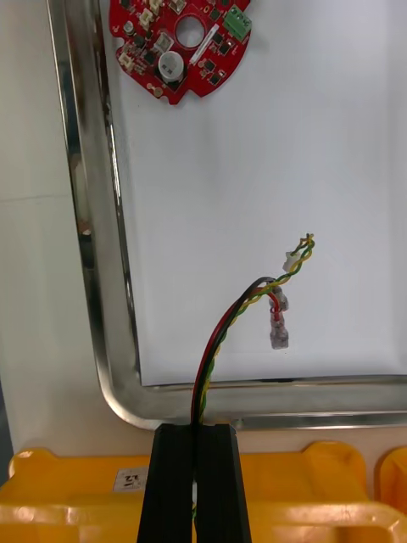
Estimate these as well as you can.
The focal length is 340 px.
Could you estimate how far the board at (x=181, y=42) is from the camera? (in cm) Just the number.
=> 22.0
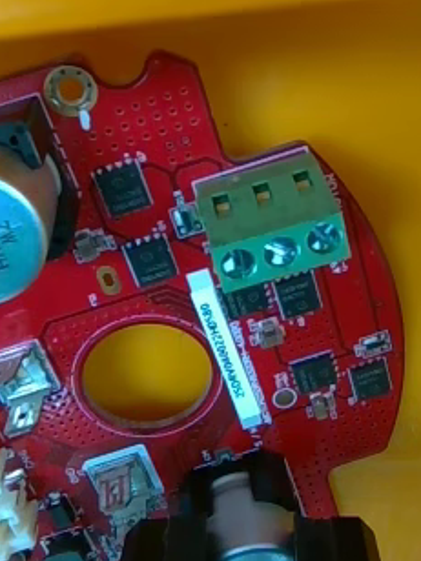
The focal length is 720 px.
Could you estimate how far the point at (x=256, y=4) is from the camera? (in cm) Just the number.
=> 8.9
